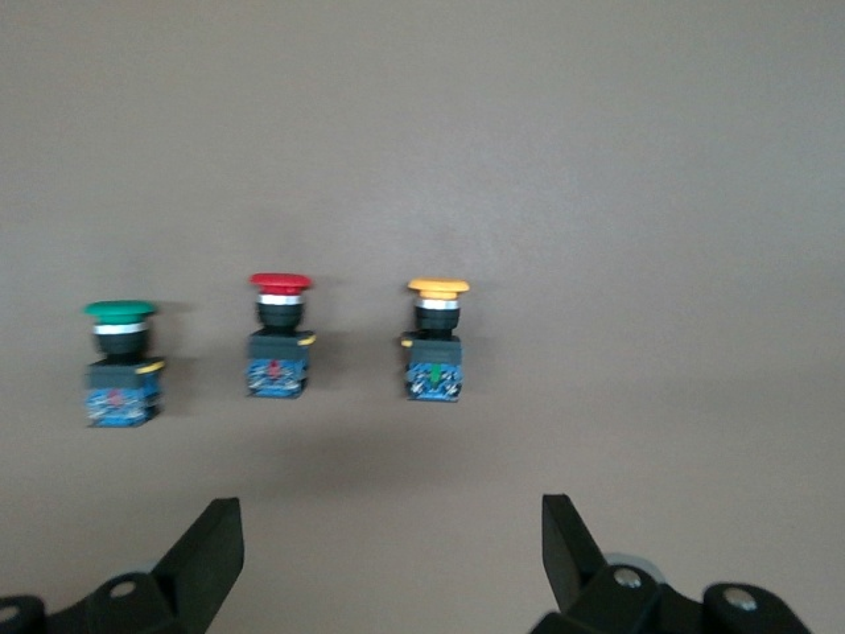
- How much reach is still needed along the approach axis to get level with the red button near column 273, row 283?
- The red button near column 273, row 283: 0.164 m.
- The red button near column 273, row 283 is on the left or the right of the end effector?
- Confirmed: left.
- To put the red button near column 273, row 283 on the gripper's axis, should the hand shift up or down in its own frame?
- The gripper should go up.
